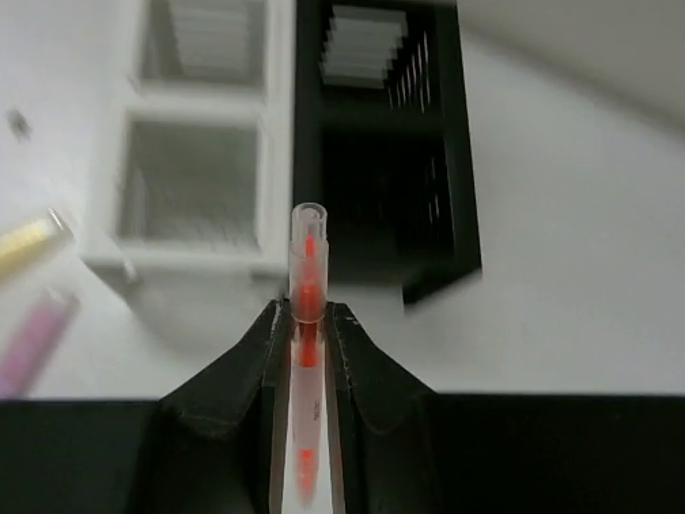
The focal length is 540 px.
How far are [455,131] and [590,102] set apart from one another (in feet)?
0.838

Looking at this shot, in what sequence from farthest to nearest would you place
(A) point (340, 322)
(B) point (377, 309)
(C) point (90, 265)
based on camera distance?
(B) point (377, 309) → (C) point (90, 265) → (A) point (340, 322)

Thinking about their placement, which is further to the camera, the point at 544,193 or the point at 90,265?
the point at 544,193

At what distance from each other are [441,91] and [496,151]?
16.5 centimetres

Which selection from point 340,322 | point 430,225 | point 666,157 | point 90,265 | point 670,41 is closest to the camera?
point 340,322

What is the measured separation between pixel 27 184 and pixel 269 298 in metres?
0.203

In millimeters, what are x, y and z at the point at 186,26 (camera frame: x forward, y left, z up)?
(348, 105, 155)

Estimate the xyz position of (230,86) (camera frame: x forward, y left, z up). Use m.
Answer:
(0.416, 0.089, 0.136)

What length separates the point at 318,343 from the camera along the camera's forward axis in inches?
5.90

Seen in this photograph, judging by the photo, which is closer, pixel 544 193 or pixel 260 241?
pixel 260 241

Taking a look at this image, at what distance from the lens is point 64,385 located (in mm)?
359

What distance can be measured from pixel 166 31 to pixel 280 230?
17.5cm

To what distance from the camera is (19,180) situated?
386 mm

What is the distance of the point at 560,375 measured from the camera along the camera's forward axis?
0.429 meters

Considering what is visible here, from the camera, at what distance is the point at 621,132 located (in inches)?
19.64

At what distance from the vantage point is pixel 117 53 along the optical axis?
289 mm

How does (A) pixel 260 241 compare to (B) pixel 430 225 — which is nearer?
(A) pixel 260 241

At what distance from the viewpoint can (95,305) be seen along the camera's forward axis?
37.6 cm

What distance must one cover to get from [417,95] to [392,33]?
1.89 inches

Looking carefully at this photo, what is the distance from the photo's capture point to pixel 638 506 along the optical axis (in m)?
0.031

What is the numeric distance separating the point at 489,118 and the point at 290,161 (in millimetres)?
252

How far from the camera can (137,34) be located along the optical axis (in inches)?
11.60

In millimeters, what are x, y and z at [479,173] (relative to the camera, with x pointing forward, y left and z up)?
(461, -115, 71)
